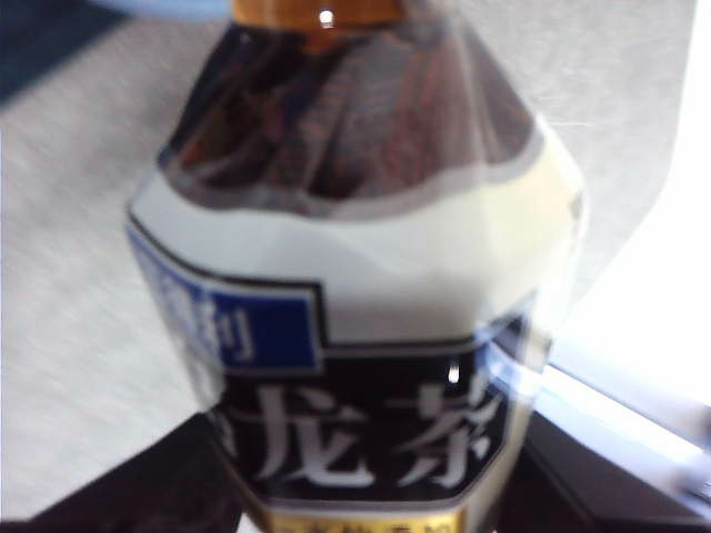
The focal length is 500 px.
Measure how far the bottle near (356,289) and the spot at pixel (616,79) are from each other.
0.518 m
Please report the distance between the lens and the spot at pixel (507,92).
0.394 m
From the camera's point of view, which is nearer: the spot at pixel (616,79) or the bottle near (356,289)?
The bottle near (356,289)
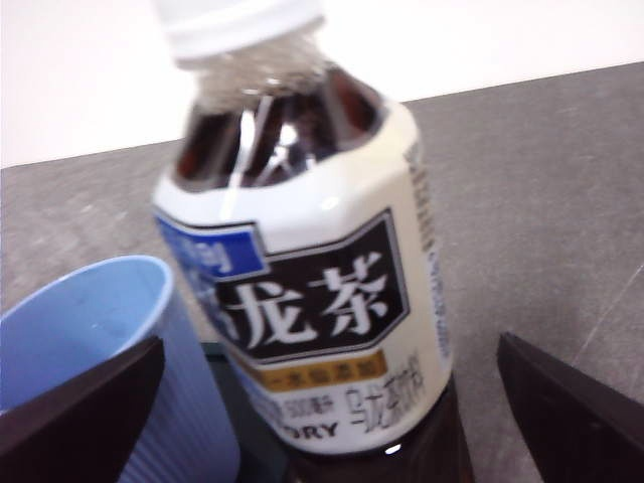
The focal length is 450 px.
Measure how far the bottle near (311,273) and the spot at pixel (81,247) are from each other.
0.489 m
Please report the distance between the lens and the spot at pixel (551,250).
0.302 m
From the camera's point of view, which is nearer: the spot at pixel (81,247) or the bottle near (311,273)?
The bottle near (311,273)
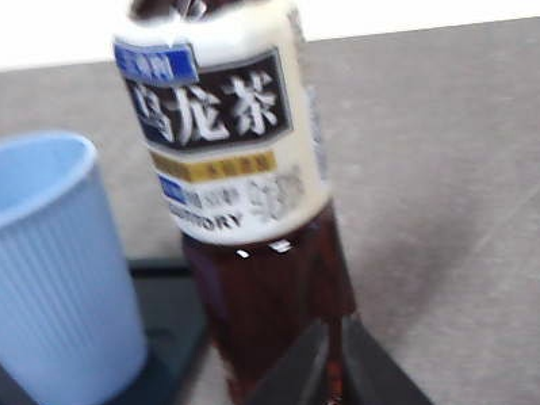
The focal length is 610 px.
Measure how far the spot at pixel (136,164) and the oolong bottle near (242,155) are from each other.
0.339 m
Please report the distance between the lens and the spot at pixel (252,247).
0.212 m
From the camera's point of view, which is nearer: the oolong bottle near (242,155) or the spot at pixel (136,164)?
The oolong bottle near (242,155)
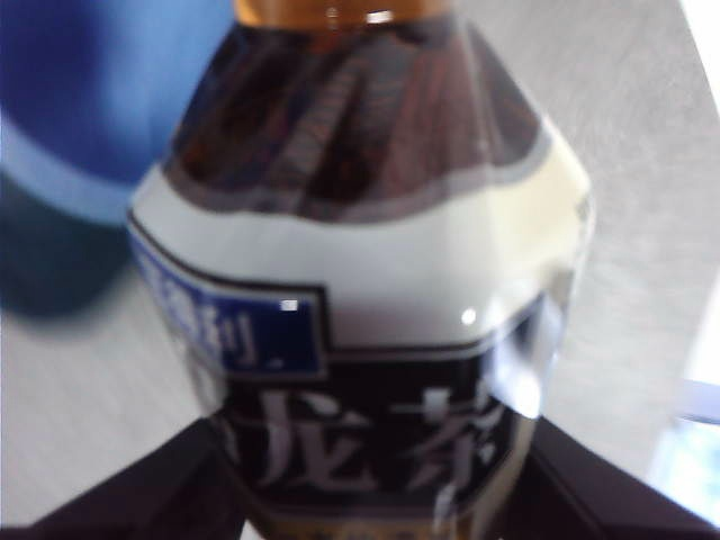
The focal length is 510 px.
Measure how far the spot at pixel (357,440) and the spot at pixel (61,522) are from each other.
0.042 m
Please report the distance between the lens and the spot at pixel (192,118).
0.205 m
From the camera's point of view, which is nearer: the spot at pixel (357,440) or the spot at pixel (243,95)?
The spot at pixel (357,440)
